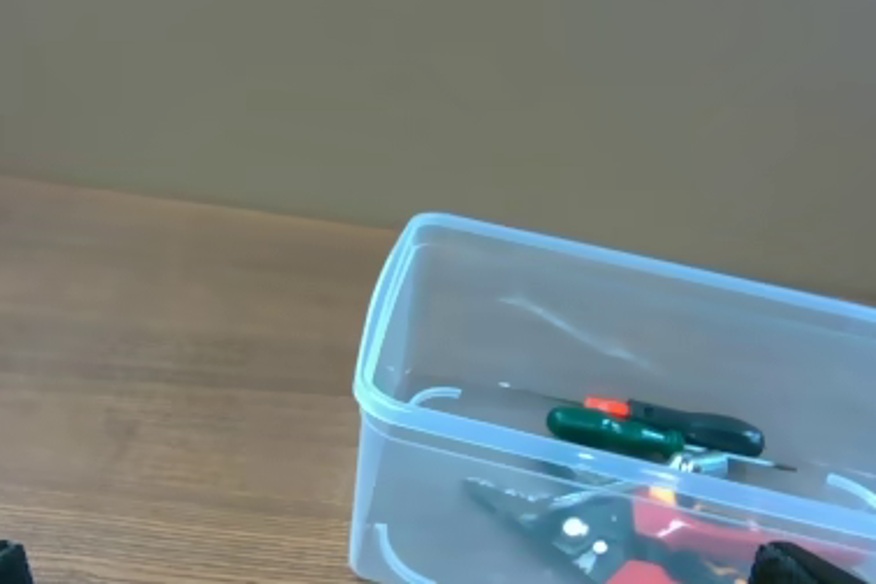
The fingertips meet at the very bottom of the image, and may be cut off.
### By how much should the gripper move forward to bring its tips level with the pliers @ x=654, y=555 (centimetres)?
14.9 centimetres

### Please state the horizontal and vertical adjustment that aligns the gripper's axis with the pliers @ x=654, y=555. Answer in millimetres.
right 101 millimetres / down 140 millimetres

